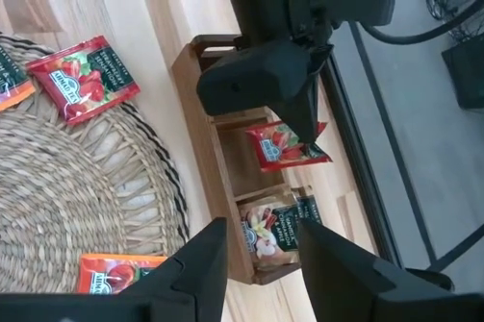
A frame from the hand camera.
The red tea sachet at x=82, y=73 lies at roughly 28.6 cm from the camera.
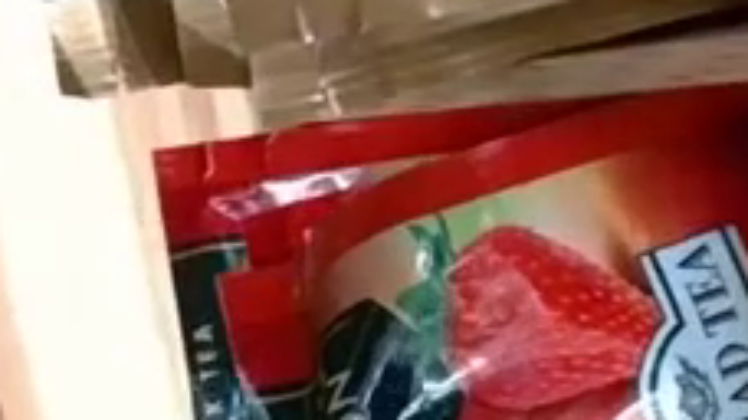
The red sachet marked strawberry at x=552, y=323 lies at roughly 10.8 cm from the camera.
